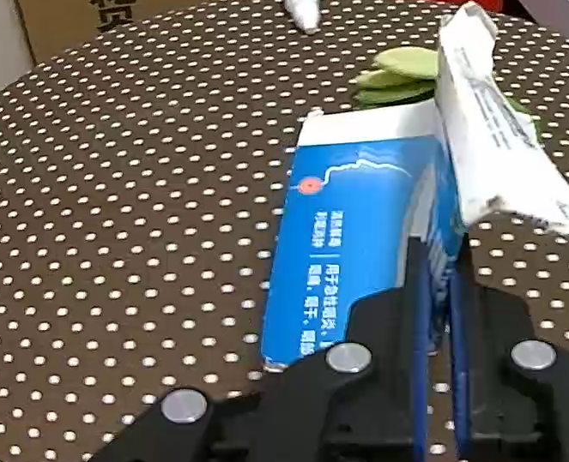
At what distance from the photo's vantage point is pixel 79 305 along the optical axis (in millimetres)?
227

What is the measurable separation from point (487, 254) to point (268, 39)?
21.5 cm

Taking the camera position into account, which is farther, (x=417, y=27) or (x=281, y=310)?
(x=417, y=27)

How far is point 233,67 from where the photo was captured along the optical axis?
33.0 centimetres

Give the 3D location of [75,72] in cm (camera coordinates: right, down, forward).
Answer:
(-15.1, -10.0, 33.8)

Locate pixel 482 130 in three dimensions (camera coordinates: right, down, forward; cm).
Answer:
(4.6, -2.3, 11.4)

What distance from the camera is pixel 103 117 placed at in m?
0.307

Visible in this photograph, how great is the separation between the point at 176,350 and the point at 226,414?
0.446ft

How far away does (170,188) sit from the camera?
10.52 inches

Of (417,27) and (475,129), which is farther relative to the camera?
(417,27)

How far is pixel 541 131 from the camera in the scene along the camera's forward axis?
275mm

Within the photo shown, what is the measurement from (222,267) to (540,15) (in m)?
1.257

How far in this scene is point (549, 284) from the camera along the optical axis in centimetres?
21.5

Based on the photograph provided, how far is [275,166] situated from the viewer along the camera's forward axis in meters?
0.272

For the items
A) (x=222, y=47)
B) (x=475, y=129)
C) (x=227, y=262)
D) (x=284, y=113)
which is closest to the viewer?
(x=475, y=129)

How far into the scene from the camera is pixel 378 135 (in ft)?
0.610

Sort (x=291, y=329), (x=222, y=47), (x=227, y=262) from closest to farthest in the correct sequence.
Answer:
(x=291, y=329) → (x=227, y=262) → (x=222, y=47)

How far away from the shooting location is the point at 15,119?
0.312 m

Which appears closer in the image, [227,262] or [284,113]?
[227,262]

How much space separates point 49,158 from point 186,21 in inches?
6.04

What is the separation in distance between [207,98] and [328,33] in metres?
0.104

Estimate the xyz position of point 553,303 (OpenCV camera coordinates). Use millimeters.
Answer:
(115, 36, 210)

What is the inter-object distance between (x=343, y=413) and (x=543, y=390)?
3.0 cm
